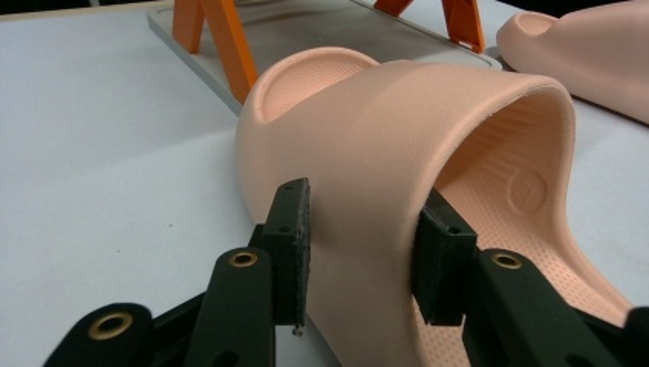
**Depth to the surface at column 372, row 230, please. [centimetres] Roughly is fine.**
Roughly 8 centimetres.

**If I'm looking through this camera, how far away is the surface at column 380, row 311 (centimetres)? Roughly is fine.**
Roughly 8 centimetres.

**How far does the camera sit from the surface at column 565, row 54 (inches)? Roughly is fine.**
Roughly 11 inches.

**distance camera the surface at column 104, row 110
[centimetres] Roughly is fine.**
Roughly 21 centimetres.

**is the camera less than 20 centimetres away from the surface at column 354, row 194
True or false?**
True.

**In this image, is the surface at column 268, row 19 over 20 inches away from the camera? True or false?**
False.

